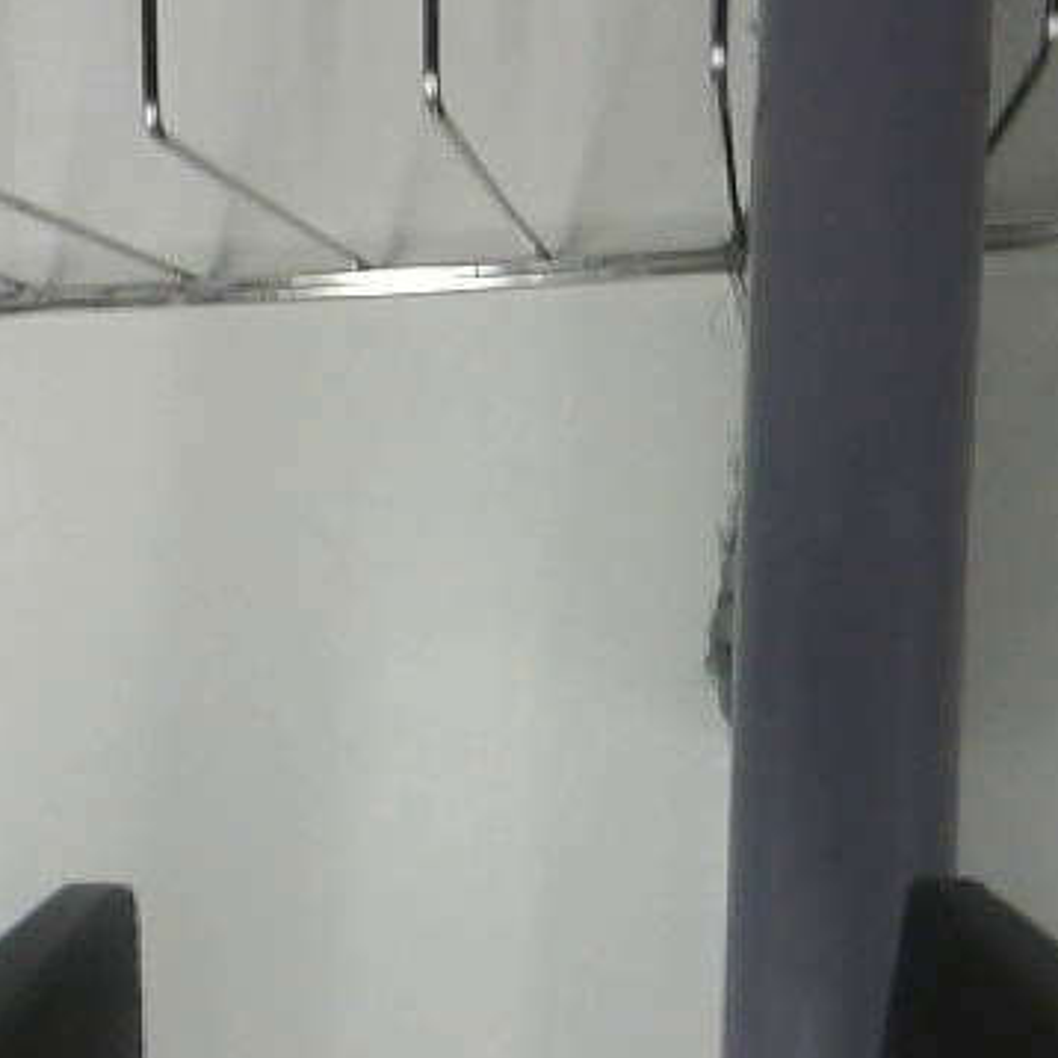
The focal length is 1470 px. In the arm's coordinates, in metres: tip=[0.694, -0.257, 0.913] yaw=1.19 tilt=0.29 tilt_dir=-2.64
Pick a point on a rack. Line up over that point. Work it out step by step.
Rack: pixel (166, 285)
Going straight down, the gripper lands at: (694, 596)
Gap right in the picture ~ -0.114 m
Gap up in the picture ~ 0.061 m
Picture right, in the arm's axes = (cos(yaw), sin(yaw)) = (cos(1.19), sin(1.19)) = (0.372, 0.928)
Picture up, in the arm's axes = (-sin(yaw), cos(yaw)) = (-0.928, 0.372)
Move = gap right * picture right + gap up * picture up = -0.114 * (0.372, 0.928) + 0.061 * (-0.928, 0.372) = (-0.099, -0.083) m
Target = tip + move = (0.694, -0.257) + (-0.099, -0.083) = (0.595, -0.340) m
Distance to move = sqrt((-0.099)**2 + (-0.083)**2) = 0.129 m
Already lined up (within 0.02 m)? 0.129 >= 0.02, so no
